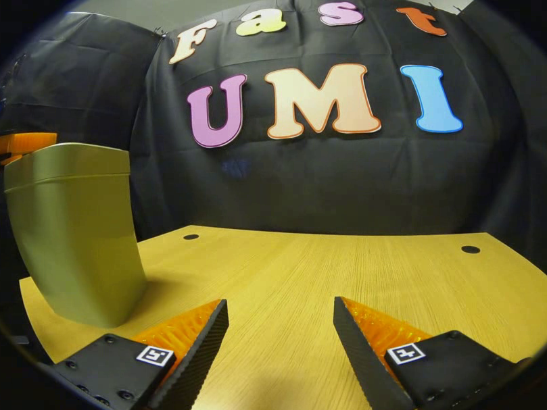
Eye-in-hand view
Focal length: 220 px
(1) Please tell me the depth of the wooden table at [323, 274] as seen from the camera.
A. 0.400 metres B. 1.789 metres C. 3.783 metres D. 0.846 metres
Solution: A
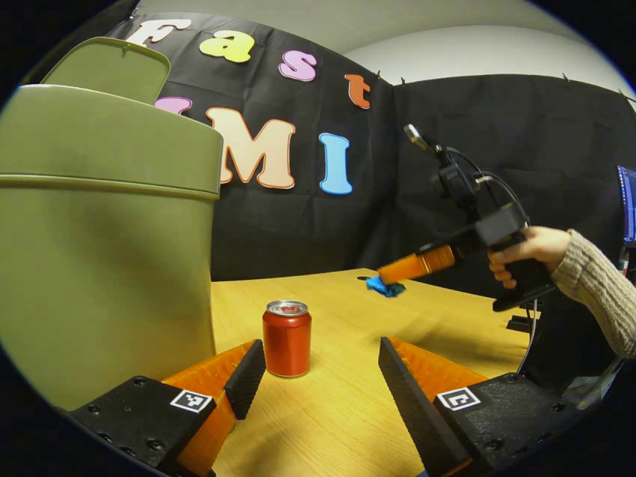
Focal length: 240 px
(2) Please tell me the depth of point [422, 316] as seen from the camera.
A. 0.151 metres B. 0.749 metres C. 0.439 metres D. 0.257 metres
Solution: C
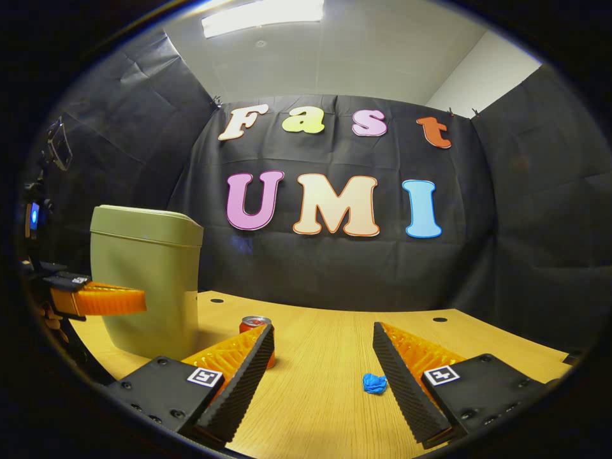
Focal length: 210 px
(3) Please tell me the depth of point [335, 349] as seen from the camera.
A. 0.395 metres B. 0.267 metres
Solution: A
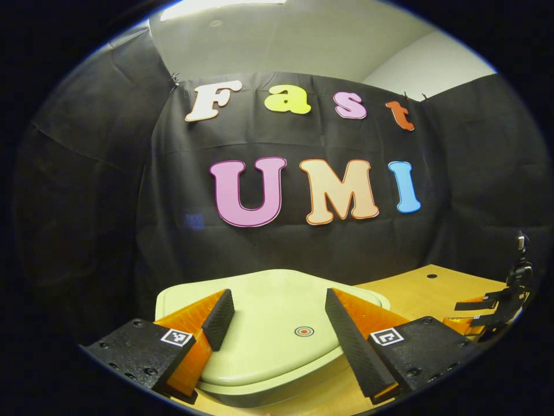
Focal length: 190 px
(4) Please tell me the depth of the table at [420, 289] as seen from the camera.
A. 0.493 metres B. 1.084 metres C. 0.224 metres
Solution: A
